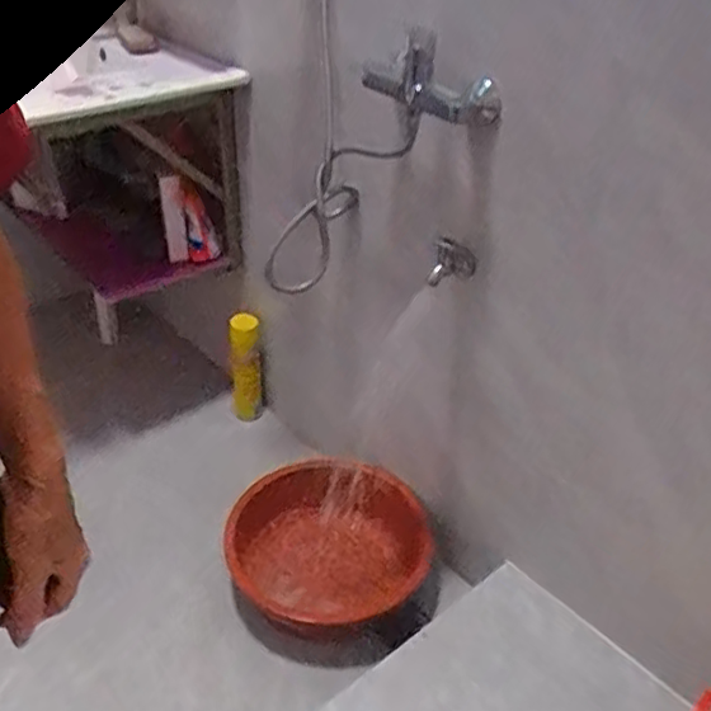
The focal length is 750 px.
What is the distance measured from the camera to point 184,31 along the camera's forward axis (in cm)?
150.9

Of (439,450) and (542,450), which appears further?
(439,450)

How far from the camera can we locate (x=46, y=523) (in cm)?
49.6

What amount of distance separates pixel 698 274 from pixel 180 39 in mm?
1145

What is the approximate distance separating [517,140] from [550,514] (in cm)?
64.2

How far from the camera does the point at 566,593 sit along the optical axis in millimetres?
1314

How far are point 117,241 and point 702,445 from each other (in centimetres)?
119.6

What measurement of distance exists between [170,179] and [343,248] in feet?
1.303

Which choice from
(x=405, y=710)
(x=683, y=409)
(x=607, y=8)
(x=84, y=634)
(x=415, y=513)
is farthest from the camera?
(x=415, y=513)

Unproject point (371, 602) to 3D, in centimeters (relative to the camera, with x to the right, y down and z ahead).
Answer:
(2.9, 45.3, 137.0)

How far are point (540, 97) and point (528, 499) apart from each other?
0.701 m

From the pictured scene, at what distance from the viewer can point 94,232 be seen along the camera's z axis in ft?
5.236

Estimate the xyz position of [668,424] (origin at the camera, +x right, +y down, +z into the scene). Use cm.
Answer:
(43.1, 9.5, 102.9)

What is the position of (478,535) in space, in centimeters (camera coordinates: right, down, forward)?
(22.9, 33.5, 139.5)

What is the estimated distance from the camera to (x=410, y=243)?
3.912ft

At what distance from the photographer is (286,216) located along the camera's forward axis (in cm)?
146.0

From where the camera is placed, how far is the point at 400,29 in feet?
3.345

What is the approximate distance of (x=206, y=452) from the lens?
1.809 metres

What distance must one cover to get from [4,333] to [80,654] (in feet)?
3.150

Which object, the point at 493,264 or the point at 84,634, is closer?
the point at 493,264

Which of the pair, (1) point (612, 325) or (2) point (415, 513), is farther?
(2) point (415, 513)

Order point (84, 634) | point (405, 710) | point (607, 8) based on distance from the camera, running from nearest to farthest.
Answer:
point (607, 8) → point (405, 710) → point (84, 634)

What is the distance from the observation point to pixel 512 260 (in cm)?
105.5
